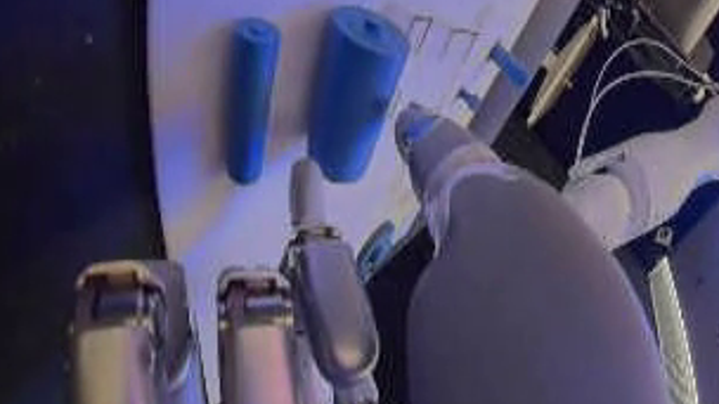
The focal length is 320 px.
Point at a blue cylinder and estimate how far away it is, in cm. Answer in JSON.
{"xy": [254, 57], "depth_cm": 8.5}
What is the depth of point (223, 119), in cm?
10.7
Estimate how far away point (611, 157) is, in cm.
38.7
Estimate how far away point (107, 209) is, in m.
0.088
